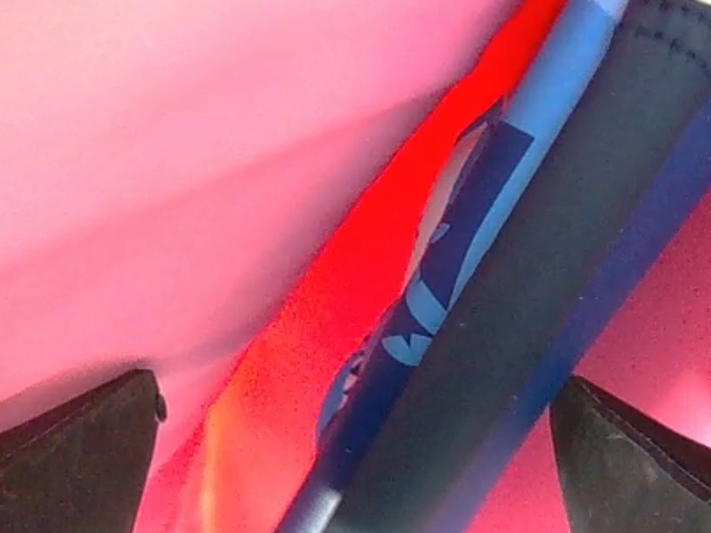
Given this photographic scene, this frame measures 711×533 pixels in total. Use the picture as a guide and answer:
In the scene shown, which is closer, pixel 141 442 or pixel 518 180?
pixel 518 180

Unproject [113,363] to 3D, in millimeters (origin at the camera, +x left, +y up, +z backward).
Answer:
(48, -19, -137)

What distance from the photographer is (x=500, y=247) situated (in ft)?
0.38

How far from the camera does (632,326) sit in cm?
15.5

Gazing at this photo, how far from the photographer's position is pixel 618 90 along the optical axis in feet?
0.34

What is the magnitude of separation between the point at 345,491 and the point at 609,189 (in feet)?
0.24

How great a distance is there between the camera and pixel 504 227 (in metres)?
0.12

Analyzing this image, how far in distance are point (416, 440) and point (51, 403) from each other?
2.77 inches

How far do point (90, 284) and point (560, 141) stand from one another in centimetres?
7.9

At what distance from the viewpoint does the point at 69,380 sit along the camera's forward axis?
0.432ft

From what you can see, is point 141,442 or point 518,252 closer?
point 518,252

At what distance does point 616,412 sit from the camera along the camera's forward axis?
114 mm

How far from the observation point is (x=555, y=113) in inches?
4.30

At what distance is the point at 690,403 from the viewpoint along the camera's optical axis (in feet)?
0.49

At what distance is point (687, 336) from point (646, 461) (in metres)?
0.06

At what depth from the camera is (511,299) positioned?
0.376ft

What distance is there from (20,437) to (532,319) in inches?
3.25

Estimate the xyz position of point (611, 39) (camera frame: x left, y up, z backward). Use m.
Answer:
(-0.039, 0.035, -0.106)

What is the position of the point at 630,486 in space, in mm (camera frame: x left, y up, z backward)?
(-41, -32, -99)
